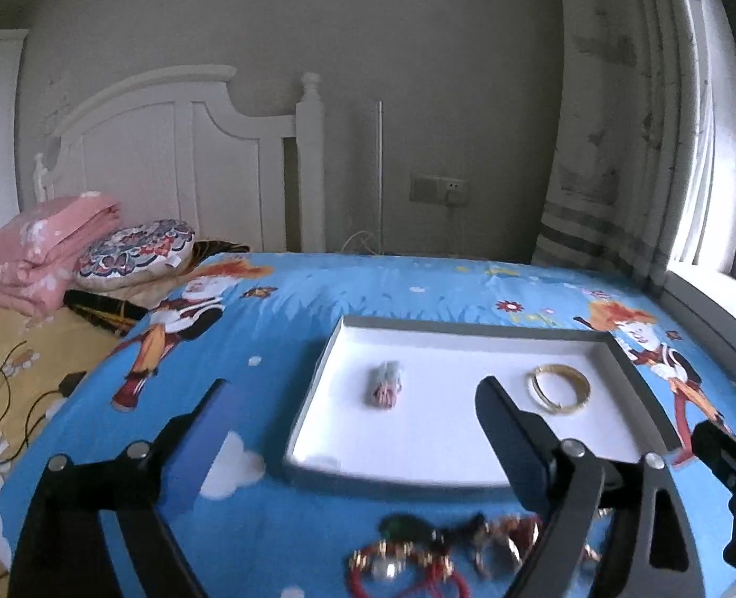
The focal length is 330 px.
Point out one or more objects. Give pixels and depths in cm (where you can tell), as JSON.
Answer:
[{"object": "folded pink blanket", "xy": [46, 254]}, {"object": "round patterned cushion", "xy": [138, 252], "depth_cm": 63.3}, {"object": "white headboard", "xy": [173, 159], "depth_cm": 89.7}, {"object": "gold bangle", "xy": [559, 388]}, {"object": "shallow white tray", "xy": [463, 439], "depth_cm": 21.7}, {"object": "red cord necklace", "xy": [410, 590]}]

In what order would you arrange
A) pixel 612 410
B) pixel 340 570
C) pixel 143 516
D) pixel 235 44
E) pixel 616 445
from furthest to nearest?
pixel 235 44, pixel 612 410, pixel 616 445, pixel 340 570, pixel 143 516

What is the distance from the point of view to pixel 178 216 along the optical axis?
987 mm

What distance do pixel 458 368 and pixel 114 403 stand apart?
1.060 feet

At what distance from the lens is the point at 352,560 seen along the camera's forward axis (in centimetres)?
13.6

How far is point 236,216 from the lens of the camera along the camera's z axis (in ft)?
3.229

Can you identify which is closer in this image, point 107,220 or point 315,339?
point 315,339

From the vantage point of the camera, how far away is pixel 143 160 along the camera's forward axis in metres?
0.894

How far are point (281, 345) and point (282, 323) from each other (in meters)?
0.041

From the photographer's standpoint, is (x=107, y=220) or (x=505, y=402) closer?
(x=505, y=402)

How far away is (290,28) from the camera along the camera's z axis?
72.4 cm

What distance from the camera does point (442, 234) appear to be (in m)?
0.999

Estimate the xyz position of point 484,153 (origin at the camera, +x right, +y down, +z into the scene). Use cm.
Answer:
(35.6, -44.0, 87.7)

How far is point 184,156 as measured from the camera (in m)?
0.892

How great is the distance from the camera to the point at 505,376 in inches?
10.90

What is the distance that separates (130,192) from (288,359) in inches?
44.63

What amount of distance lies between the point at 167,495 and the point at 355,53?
3.429 ft

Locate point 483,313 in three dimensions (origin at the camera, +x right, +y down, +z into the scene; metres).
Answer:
(0.144, 0.018, 0.391)
